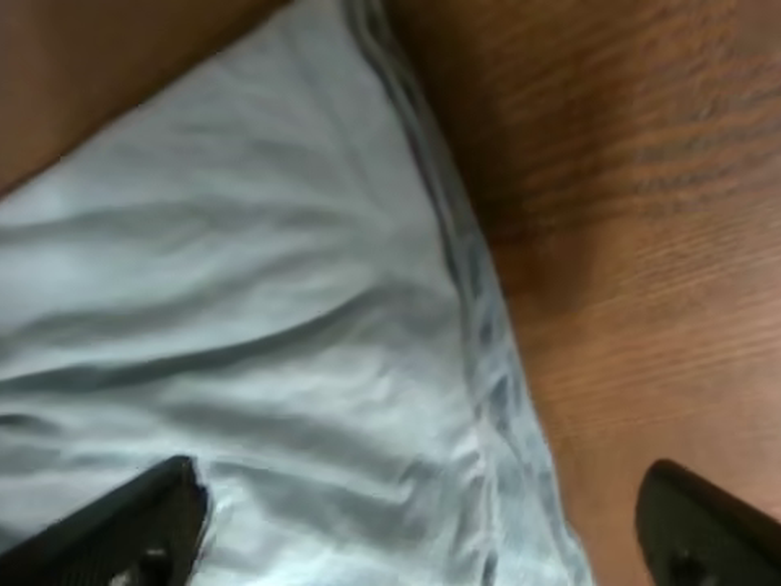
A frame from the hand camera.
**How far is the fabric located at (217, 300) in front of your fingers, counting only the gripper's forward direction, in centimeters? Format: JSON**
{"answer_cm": 8.4}

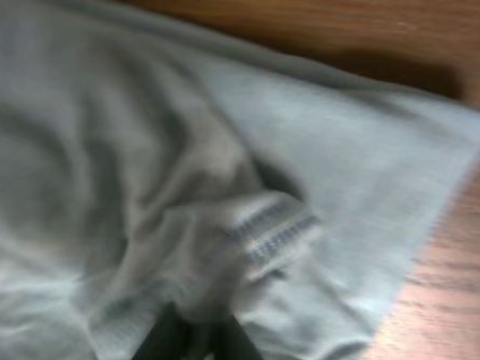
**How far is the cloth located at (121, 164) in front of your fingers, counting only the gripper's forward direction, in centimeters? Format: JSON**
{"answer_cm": 4.2}

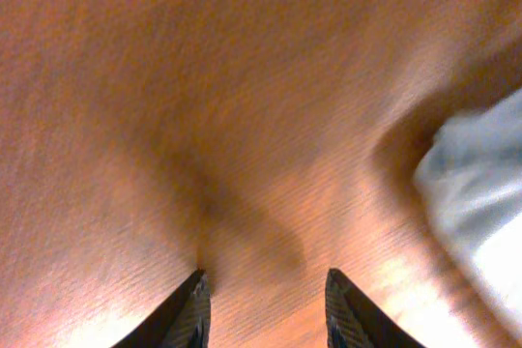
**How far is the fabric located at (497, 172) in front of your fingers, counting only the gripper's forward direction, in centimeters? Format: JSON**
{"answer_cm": 1.9}

